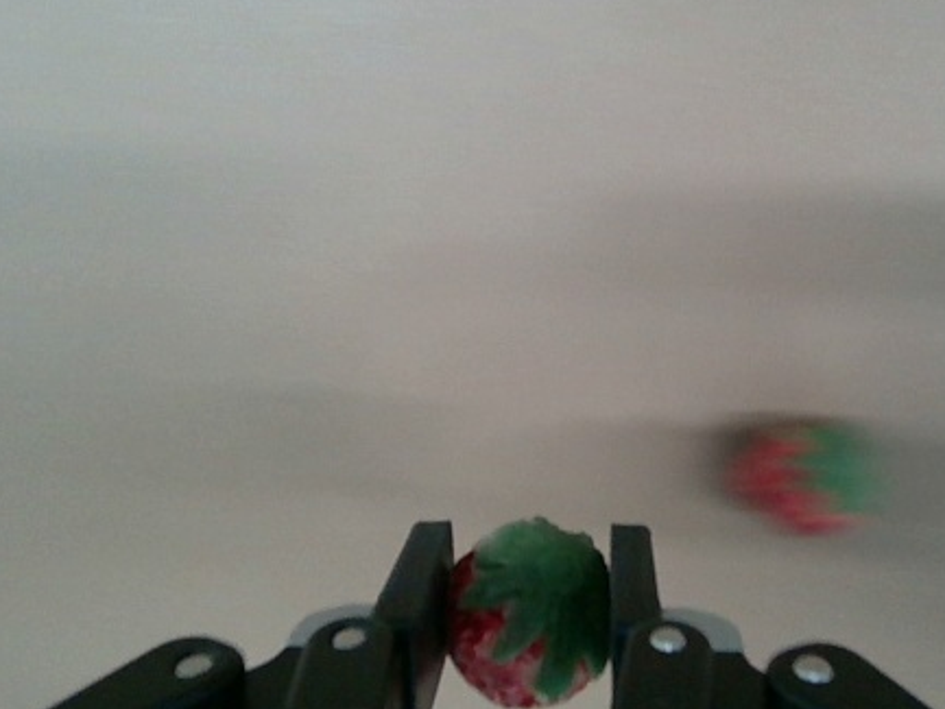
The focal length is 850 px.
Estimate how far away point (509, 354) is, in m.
0.259
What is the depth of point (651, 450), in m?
0.260
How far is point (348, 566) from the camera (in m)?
0.280
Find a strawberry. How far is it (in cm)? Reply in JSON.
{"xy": [529, 614], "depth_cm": 13.8}
